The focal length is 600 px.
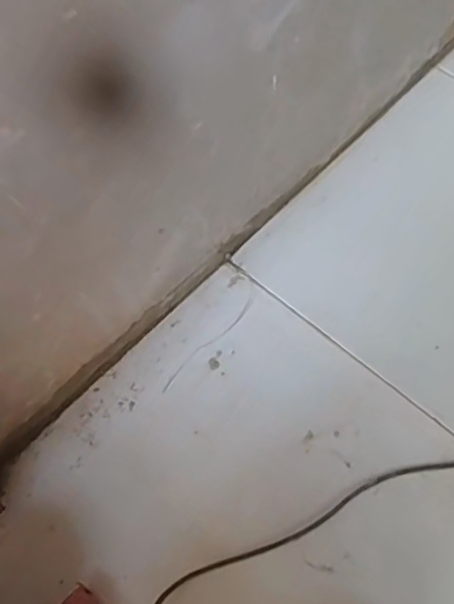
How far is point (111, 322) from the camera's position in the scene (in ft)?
2.232

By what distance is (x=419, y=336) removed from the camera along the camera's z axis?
2.489 ft

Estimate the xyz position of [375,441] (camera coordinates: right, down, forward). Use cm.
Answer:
(17.0, 16.0, 68.4)

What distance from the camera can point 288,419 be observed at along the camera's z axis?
2.308 feet

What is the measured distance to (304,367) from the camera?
2.415ft

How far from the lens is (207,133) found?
0.591m

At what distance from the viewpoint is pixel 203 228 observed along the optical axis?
2.307 feet

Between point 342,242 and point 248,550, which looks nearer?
point 248,550

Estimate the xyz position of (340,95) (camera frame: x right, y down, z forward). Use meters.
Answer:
(0.146, -0.267, 0.777)

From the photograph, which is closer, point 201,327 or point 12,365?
point 12,365

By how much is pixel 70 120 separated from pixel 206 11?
0.475 ft

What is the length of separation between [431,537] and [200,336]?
0.349 meters

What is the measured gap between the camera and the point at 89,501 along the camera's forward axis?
66.9cm

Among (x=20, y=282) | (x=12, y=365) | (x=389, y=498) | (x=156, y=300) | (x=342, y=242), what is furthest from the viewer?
(x=342, y=242)

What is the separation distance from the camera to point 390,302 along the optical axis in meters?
0.789

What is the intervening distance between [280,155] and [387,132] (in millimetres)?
256

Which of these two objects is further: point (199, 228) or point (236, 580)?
point (199, 228)

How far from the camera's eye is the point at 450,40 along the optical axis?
0.980m

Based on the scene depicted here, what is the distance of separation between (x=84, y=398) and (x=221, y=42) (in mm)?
427

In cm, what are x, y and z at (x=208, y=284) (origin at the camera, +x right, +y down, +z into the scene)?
(-2.4, -2.3, 79.6)

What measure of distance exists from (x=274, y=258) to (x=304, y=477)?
294 millimetres

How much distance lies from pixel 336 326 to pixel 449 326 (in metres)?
0.144

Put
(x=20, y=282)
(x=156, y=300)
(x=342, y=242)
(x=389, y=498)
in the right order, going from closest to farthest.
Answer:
(x=20, y=282) < (x=389, y=498) < (x=156, y=300) < (x=342, y=242)
